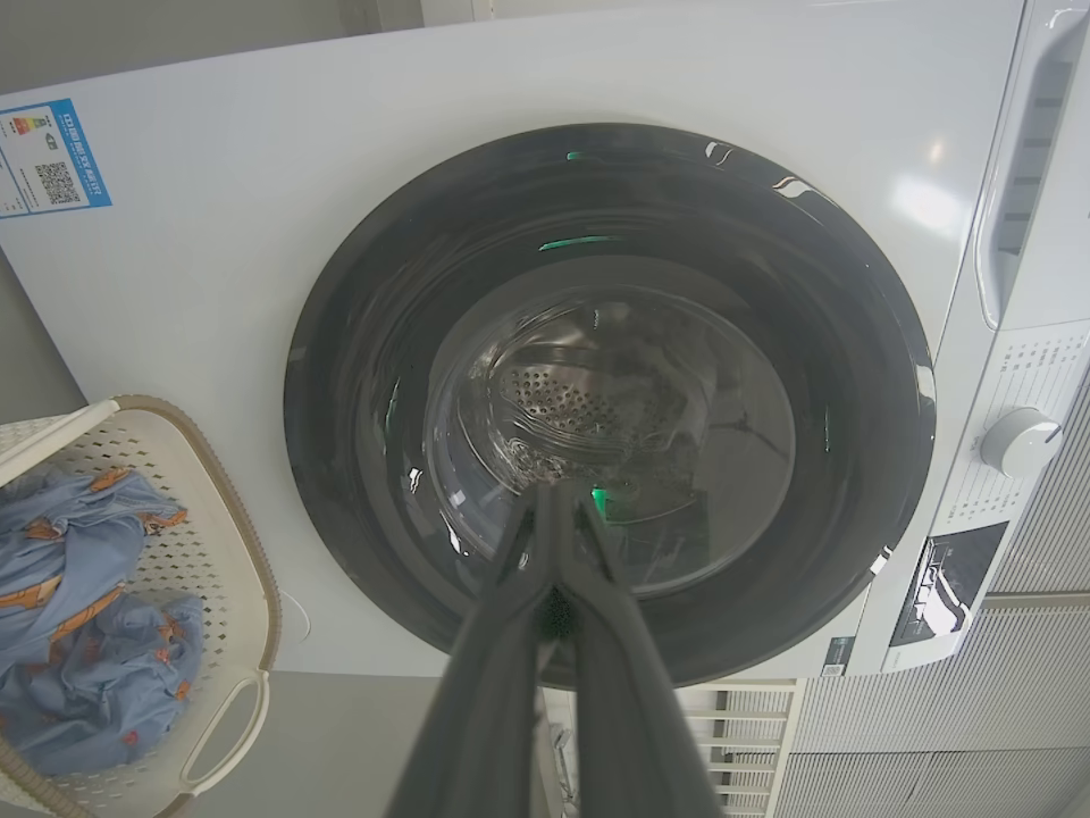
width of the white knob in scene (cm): 5
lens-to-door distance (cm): 42
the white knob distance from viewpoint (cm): 40
